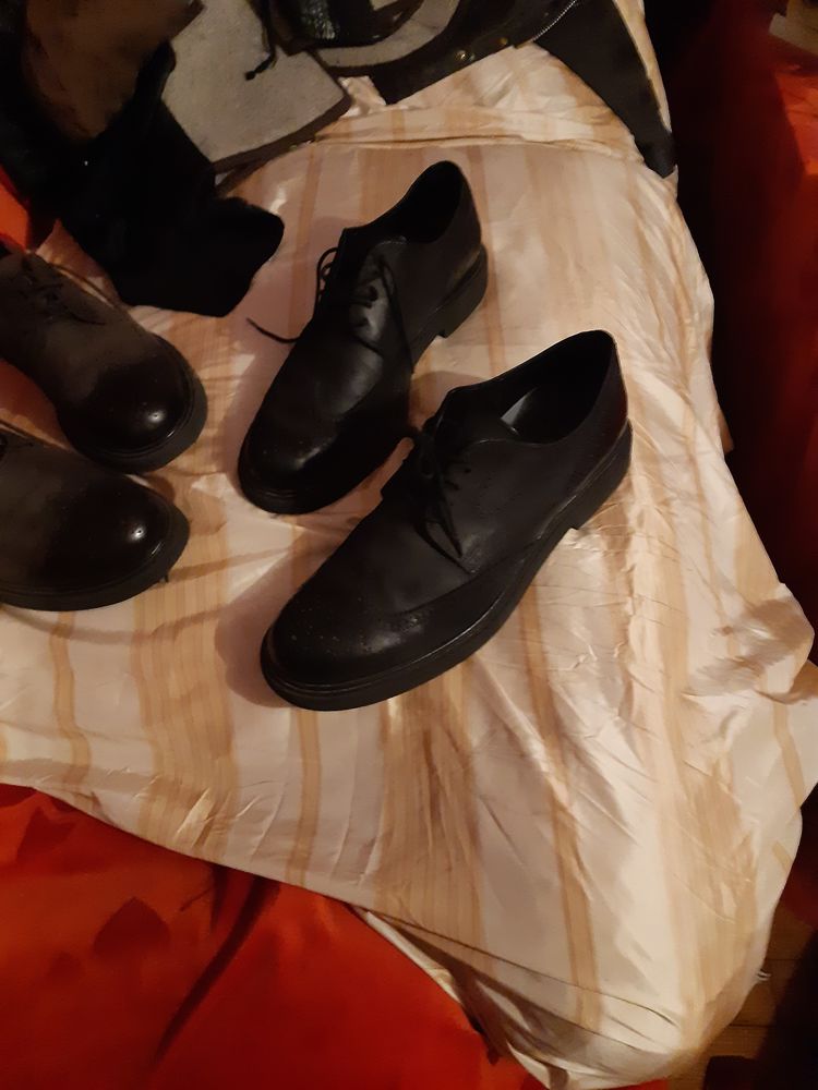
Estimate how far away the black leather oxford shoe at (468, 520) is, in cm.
51.4
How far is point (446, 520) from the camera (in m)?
0.461
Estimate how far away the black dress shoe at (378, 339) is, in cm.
62.7
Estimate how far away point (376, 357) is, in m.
0.575
